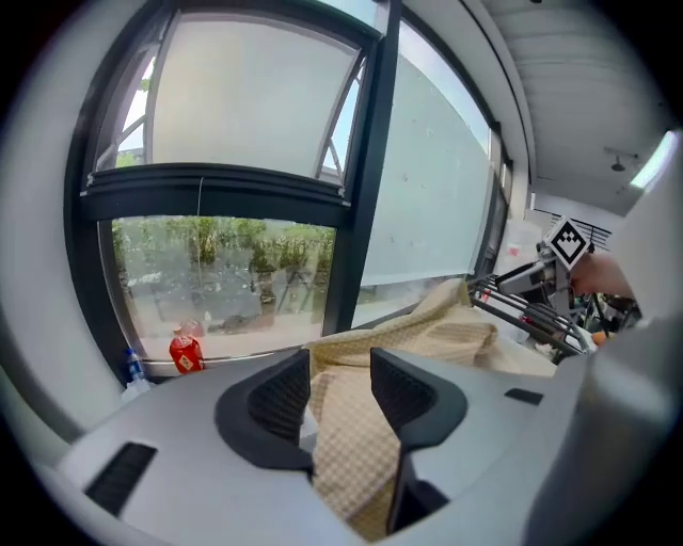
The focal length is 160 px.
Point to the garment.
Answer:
[427, 332]

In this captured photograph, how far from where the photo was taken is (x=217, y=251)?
453 millimetres

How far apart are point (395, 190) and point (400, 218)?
13.7 cm

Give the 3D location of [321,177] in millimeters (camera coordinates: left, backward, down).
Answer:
(71, -509, -326)

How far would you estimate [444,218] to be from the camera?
93.5cm

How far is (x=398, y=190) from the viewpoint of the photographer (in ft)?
2.206

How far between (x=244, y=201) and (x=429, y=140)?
3.091 ft

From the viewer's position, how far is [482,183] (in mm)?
1137

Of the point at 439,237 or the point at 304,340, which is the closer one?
the point at 304,340

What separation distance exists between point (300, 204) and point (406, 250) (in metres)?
0.621

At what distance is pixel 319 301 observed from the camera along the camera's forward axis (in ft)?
2.229

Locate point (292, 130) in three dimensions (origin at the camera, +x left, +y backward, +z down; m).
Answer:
(0.173, -0.445, -0.496)

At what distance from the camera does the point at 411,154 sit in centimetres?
63.6

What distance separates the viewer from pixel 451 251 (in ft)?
3.720

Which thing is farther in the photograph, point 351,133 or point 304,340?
point 304,340

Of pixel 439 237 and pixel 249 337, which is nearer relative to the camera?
pixel 249 337

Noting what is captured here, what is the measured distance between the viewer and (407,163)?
64.4 cm

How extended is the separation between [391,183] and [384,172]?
6.1 centimetres
